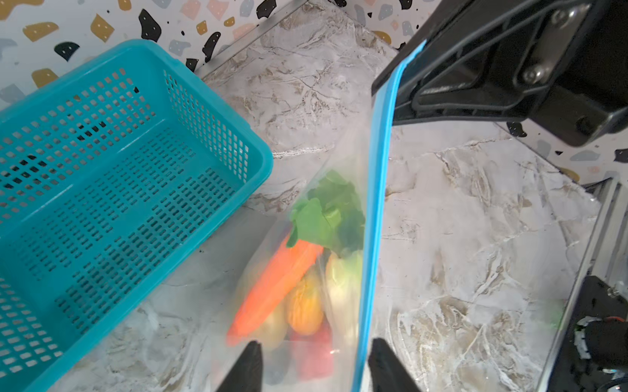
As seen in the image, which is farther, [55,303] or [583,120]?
[55,303]

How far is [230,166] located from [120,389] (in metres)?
0.296

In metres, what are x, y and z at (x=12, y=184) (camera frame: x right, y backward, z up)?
(-0.376, -0.321, 0.013)

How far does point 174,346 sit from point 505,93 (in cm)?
40.0

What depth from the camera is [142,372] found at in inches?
11.93

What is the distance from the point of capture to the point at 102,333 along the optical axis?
0.753 ft

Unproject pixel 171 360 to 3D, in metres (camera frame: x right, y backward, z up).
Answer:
(-0.179, -0.311, -0.194)

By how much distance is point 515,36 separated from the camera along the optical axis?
0.346 feet

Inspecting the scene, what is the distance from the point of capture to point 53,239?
0.343 meters

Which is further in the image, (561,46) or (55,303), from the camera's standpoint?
(55,303)

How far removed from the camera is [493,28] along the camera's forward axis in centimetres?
9.5

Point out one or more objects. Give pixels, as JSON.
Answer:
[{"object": "blue zipper", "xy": [379, 192]}]

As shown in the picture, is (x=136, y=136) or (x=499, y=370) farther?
(x=136, y=136)

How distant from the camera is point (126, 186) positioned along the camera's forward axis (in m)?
0.382

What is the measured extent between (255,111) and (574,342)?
0.610 meters

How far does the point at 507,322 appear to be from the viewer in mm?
376

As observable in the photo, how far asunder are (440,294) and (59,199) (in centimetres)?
57.0

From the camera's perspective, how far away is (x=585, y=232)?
1.477ft
